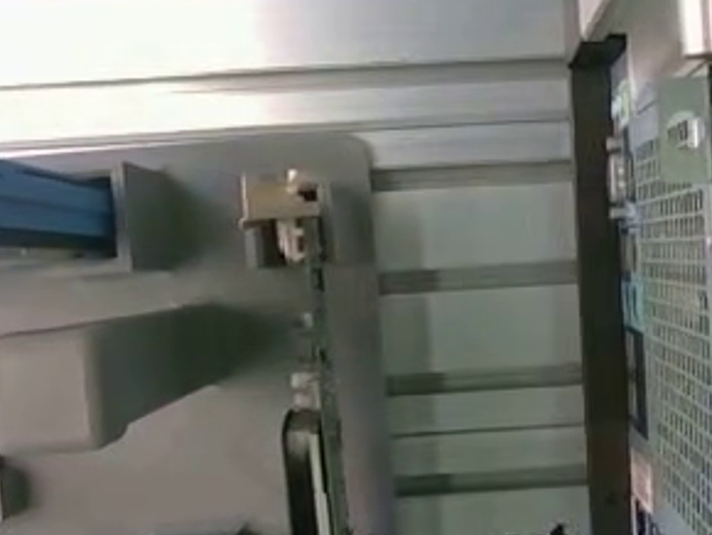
1. Who's closer to the camera, the surface at [67, 276] or the gpu at [308, 511]? Reply in plain English.
Pretty sure it's the gpu at [308, 511].
2. Is the surface at [688, 258] less than 40 cm from the camera? Write 1 for yes and 0 for no.
1
3. Straight-line distance, the surface at [688, 229] to the gpu at [308, 511]? Reply in plain English.
Somewhere around 14.2 cm.
4. i need the depth for the surface at [158, 160]
Reply in plain English.
Close to 37.9 cm.
